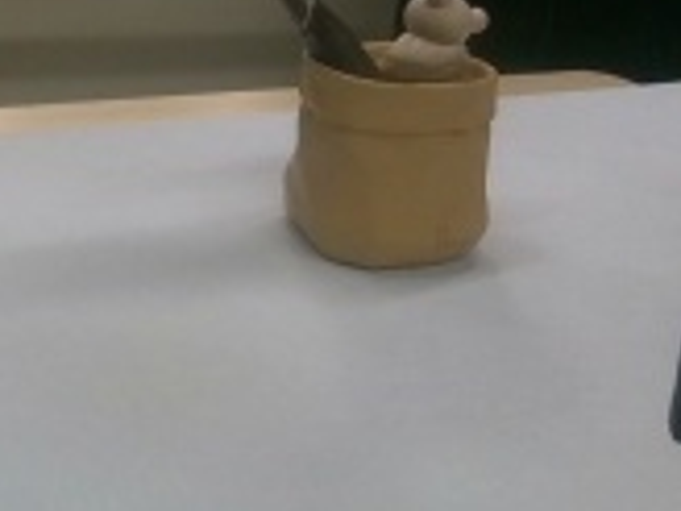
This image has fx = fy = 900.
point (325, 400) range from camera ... 29 cm
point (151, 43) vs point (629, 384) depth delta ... 131 cm
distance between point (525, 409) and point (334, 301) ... 8 cm
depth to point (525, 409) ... 30 cm
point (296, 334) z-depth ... 32 cm
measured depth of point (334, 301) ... 35 cm
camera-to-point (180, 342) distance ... 30 cm
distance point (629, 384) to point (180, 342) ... 15 cm
